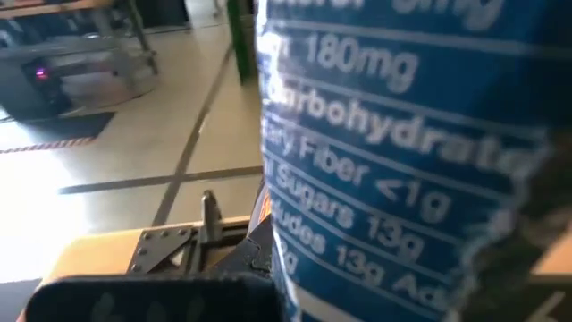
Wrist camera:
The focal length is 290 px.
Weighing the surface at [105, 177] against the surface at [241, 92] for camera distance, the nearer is the surface at [105, 177].
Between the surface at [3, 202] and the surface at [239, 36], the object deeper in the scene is the surface at [239, 36].
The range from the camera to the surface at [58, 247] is 4.7 ft.
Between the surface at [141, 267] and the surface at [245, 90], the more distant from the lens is the surface at [245, 90].
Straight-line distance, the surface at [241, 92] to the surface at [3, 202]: 6.0 ft.
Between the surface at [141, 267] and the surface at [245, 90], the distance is 8.2 ft.
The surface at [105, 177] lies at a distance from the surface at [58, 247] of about 1.7 ft.
